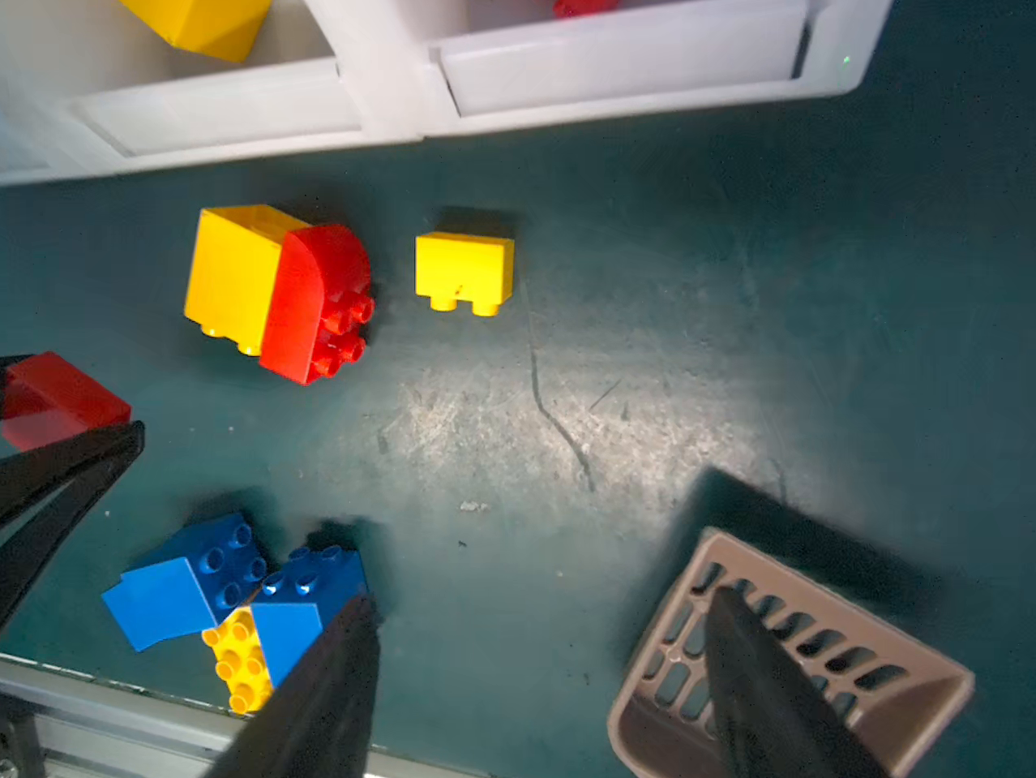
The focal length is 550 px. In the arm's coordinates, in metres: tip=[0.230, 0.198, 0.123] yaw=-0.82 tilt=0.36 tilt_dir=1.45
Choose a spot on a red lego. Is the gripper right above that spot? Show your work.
Red lego: pixel (323, 306)
Spot straight below the gripper: (594, 403)
Error right in the image ≈ -0.089 m
Error up in the image ≈ 0.037 m
Image right, in the arm's axes = (cos(yaw), sin(yaw)) = (cos(-0.82), sin(-0.82)) = (0.682, -0.731)
Image up, in the arm's axes = (-sin(yaw), cos(yaw)) = (0.731, 0.682)
Move = error right × image right + error up × image up = -0.089 × (0.682, -0.731) + 0.037 × (0.731, 0.682) = (-0.034, 0.090) m
Target = tip + move = (0.230, 0.198) + (-0.034, 0.090) = (0.196, 0.288) m
Length of the move = √((-0.034)² + 0.090²) = 0.096 m
Lined up (within 0.02 m)? 0.096 ≥ 0.02, so no
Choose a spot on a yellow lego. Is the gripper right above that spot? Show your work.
Yellow lego: pixel (464, 265)
Spot straight below the gripper: (594, 403)
Error right in the image ≈ -0.044 m
Error up in the image ≈ 0.048 m
Image right, in the arm's axes = (cos(yaw), sin(yaw)) = (cos(-0.82), sin(-0.82)) = (0.682, -0.731)
Image up, in the arm's axes = (-sin(yaw), cos(yaw)) = (0.731, 0.682)
Move = error right × image right + error up × image up = -0.044 × (0.682, -0.731) + 0.048 × (0.731, 0.682) = (0.005, 0.065) m
Target = tip + move = (0.230, 0.198) + (0.005, 0.065) = (0.235, 0.263) m
Length of the move = √(0.005² + 0.065²) = 0.065 m
Lined up (within 0.02 m)? 0.065 ≥ 0.02, so no
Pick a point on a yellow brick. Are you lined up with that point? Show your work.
Yellow brick: pixel (237, 647)
Spot straight below the gripper: (594, 403)
Error right in the image ≈ -0.151 m
Error up in the image ≈ -0.109 m
Image right, in the arm's axes = (cos(yaw), sin(yaw)) = (cos(-0.82), sin(-0.82)) = (0.682, -0.731)
Image up, in the arm's axes = (-sin(yaw), cos(yaw)) = (0.731, 0.682)
Move = error right × image right + error up × image up = -0.151 × (0.682, -0.731) + (-0.109) × (0.731, 0.682) = (-0.183, 0.036) m
Target = tip + move = (0.230, 0.198) + (-0.183, 0.036) = (0.047, 0.234) m
Length of the move = √((-0.183)² + 0.036²) = 0.187 m
Lined up (within 0.02 m)? 0.187 ≥ 0.02, so no
